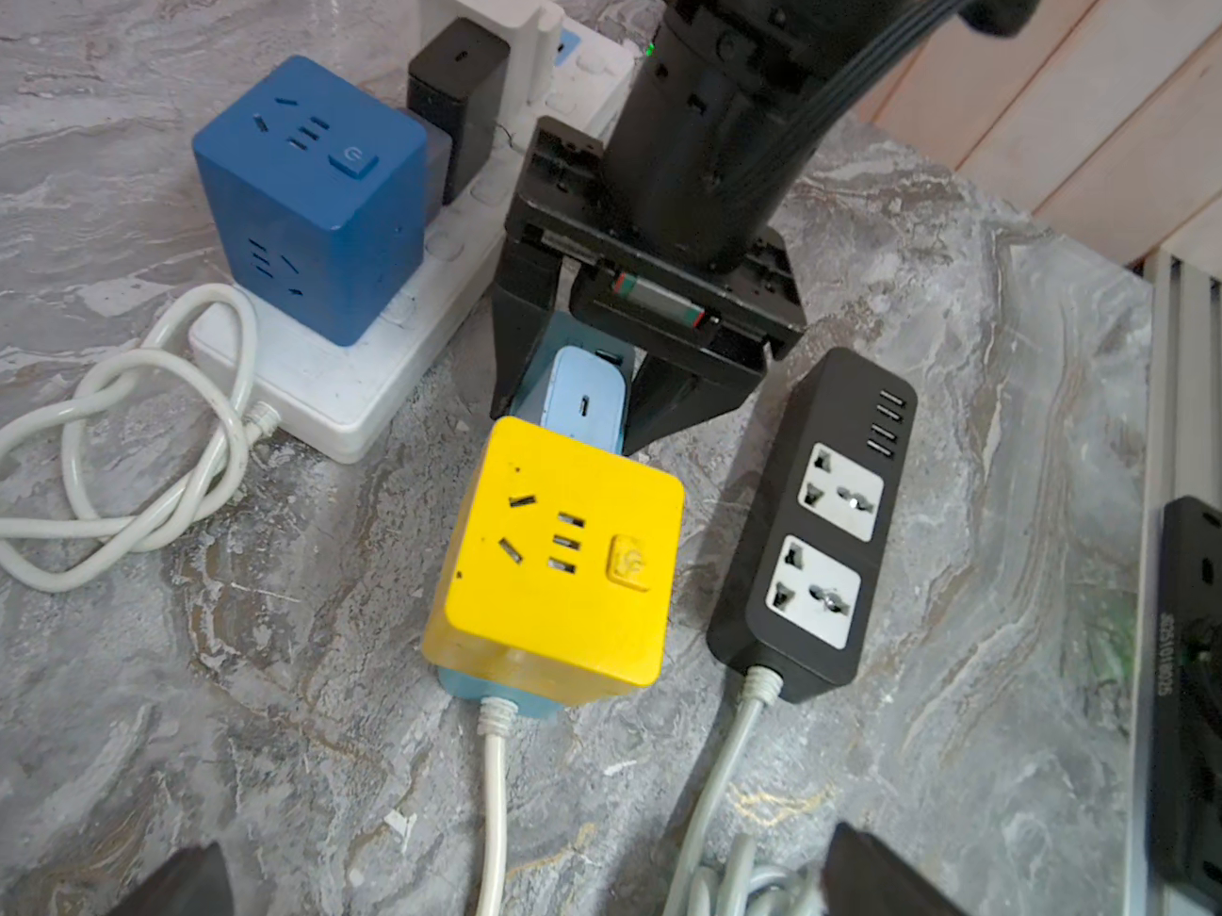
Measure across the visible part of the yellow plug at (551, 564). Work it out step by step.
Real size ≈ 6.2 cm
Edges: (453, 534), (669, 602)
Size in the image = √((669 - 453)² + (602 - 534)²) = 226 px
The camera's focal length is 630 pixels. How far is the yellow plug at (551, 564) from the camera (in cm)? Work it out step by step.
Depth = focal length · real size / size in the image = 630 · 6.2 / 226 = 17.3 cm
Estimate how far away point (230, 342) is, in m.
0.249
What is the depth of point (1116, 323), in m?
0.409
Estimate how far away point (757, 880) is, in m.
0.224
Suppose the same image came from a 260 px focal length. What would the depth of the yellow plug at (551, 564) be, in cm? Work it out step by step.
Depth = focal length · real size / size in the image = 260 · 6.2 / 226 = 7.1 cm
